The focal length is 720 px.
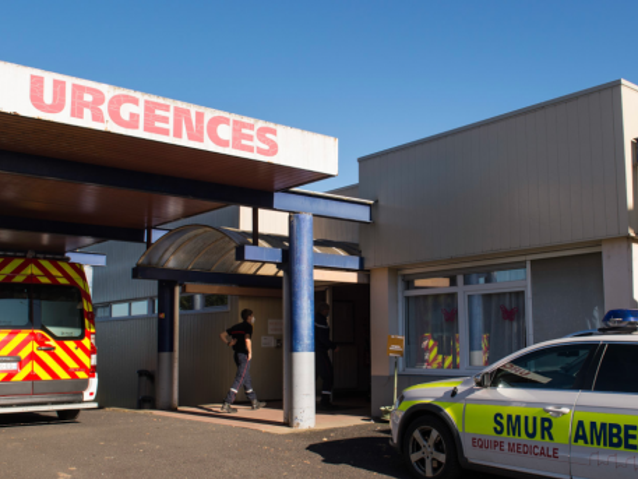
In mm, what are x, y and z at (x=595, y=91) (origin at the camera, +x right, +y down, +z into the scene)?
(3870, -2069, 10007)

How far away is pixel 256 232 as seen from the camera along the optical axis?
1156cm

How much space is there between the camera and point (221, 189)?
1107 centimetres

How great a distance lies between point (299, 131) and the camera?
10107 mm

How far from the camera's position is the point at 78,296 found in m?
11.8

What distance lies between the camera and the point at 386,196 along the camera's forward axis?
13066 millimetres

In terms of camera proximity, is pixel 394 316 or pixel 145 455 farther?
pixel 394 316

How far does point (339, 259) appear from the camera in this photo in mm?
12639

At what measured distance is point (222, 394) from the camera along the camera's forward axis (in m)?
16.4

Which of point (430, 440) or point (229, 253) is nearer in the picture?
point (430, 440)

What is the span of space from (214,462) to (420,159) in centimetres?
668

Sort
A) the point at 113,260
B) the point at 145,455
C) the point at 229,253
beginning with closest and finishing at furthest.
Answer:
the point at 145,455
the point at 229,253
the point at 113,260

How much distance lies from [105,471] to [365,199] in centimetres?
742

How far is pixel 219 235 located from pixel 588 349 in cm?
753

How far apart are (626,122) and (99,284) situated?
1751cm

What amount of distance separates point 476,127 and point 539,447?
6670mm

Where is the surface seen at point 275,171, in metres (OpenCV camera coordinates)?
(-0.61, -0.97, 10.25)

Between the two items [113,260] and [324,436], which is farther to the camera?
[113,260]

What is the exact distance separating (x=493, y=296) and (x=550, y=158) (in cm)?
239

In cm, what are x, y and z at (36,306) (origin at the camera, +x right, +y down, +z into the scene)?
(-443, 106, 1134)

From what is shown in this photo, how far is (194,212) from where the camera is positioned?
44.7 feet

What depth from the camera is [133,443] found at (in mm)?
9288

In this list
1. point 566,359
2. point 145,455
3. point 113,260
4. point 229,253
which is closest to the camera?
point 566,359
